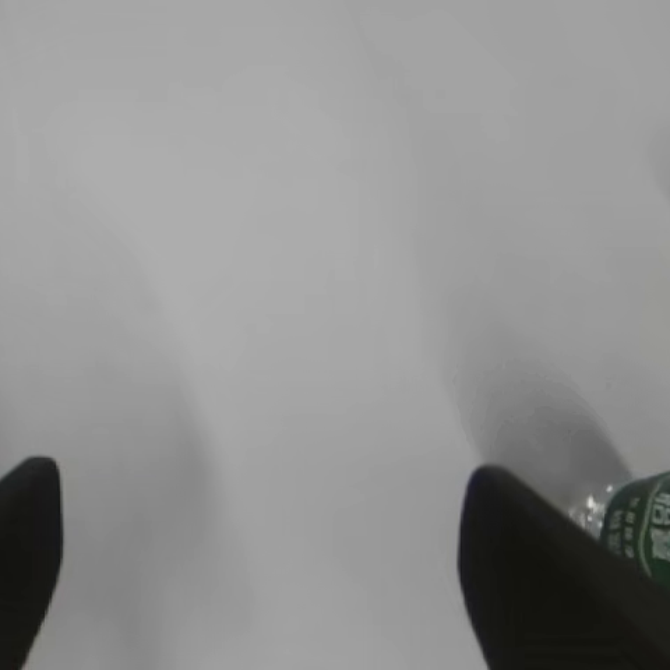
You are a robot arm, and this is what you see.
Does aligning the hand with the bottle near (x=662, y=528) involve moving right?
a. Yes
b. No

a. Yes

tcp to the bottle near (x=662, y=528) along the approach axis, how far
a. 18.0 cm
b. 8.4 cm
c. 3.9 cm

b. 8.4 cm

